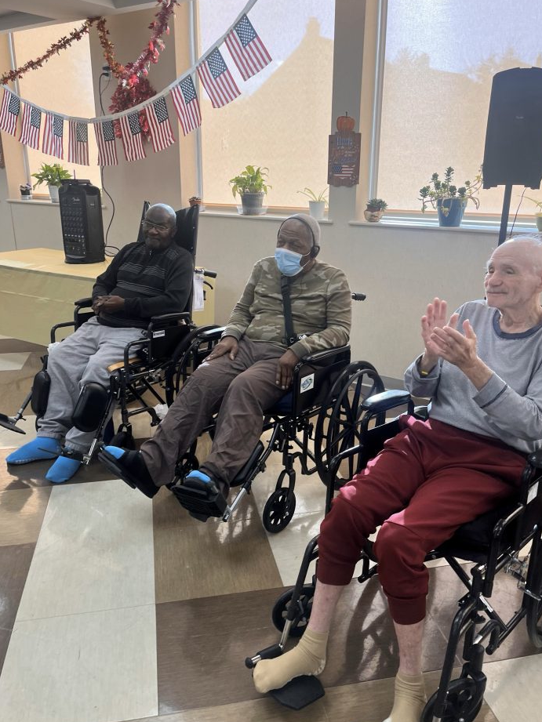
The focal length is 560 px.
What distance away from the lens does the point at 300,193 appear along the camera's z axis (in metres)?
4.12

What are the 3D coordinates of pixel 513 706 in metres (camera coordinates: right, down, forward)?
(0.65, 0.92, 1.51)

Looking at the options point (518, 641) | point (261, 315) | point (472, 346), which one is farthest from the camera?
point (261, 315)

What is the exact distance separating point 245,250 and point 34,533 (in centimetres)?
257

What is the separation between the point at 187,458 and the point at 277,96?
289 centimetres

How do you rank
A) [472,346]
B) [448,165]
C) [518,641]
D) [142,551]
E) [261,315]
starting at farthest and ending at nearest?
[448,165] > [261,315] > [142,551] > [518,641] > [472,346]

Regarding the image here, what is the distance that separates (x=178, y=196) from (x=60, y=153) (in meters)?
0.97

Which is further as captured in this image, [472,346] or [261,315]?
[261,315]

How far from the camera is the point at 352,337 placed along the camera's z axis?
3907mm

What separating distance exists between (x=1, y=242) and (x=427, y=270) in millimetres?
4669

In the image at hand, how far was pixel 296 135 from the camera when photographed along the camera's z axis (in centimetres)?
403

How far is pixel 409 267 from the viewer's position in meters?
3.52

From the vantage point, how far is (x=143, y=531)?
224cm

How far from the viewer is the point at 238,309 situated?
2.65m

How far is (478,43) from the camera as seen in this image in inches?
127

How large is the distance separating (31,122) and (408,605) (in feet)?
12.5

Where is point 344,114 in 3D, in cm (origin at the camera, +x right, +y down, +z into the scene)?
(47, -156, 354)

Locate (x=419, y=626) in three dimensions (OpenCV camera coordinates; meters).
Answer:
(0.36, 0.64, 1.35)

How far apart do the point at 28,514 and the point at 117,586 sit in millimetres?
636

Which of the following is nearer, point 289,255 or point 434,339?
point 434,339

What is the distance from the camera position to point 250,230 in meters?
4.11

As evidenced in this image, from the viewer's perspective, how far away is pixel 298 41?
3.85 meters

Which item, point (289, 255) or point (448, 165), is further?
point (448, 165)
